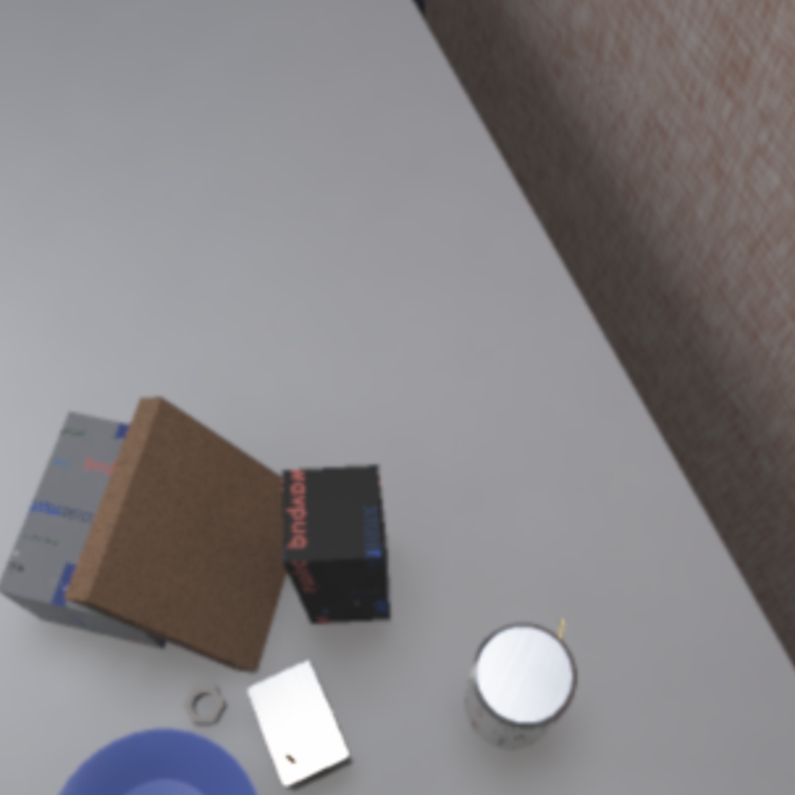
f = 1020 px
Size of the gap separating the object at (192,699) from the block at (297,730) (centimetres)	2.2
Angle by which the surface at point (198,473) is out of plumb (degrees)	33
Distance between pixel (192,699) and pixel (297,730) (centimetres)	9.4
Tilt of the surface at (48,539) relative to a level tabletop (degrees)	0
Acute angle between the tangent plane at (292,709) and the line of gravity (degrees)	90
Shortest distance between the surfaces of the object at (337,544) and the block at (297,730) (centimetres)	3.6
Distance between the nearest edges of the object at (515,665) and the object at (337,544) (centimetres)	7.4
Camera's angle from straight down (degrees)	25
